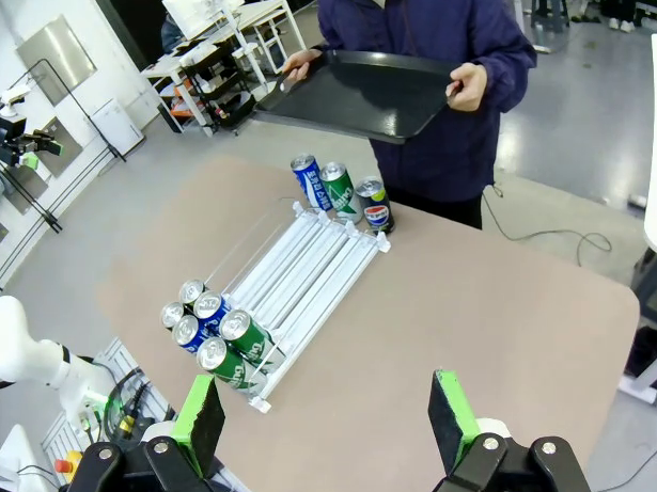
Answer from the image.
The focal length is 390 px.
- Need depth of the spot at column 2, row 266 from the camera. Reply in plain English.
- Relative to the camera, the spot at column 2, row 266 sits at a depth of 3056 millimetres.
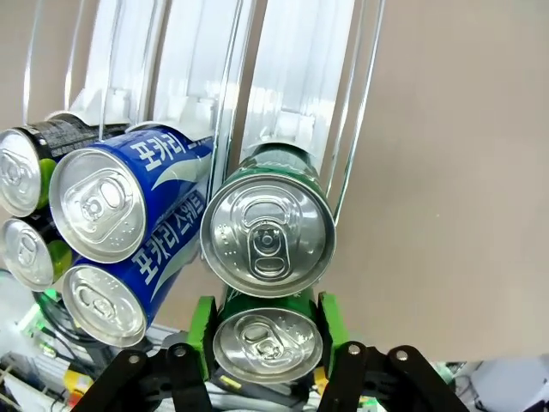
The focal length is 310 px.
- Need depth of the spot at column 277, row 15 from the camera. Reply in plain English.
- Relative to the camera, the spot at column 277, row 15 sits at a depth of 201 millimetres.
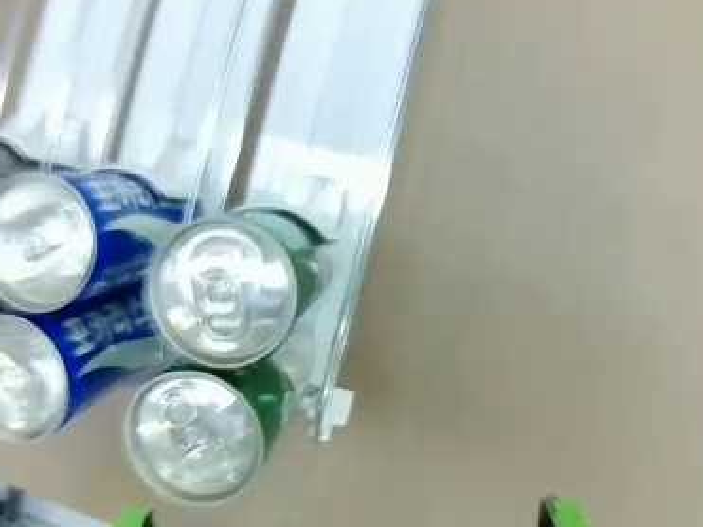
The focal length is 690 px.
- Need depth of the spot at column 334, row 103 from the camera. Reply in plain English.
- Relative to the camera, the spot at column 334, row 103 sits at a depth of 352 millimetres.
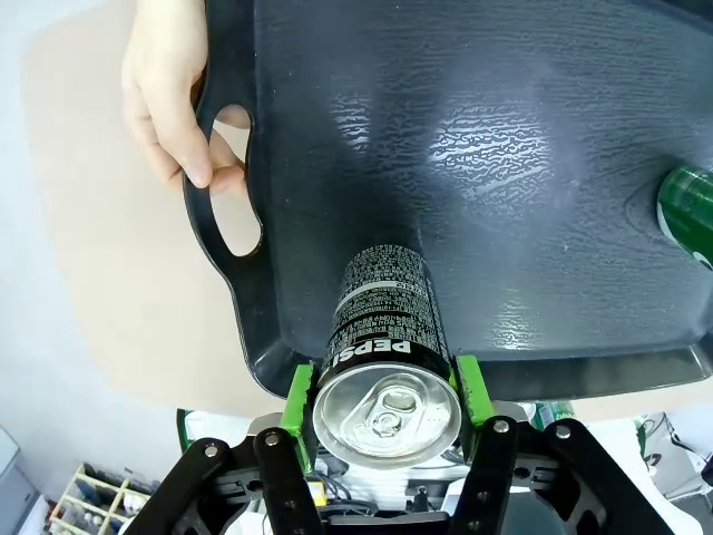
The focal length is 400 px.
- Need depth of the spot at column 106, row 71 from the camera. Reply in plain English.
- Relative to the camera, the spot at column 106, row 71 sits at a depth of 352 millimetres.
